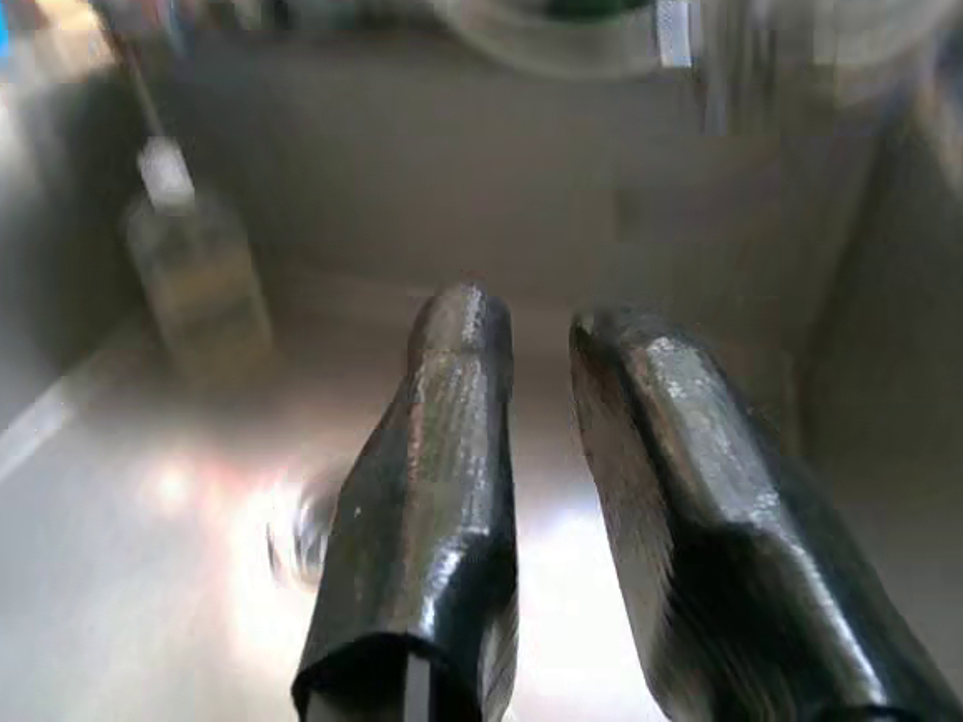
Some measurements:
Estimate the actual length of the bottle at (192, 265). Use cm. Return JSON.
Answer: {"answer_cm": 19.5}
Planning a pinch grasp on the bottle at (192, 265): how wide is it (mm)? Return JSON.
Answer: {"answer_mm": 79}
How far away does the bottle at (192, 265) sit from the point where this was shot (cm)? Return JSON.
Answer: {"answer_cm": 46.5}
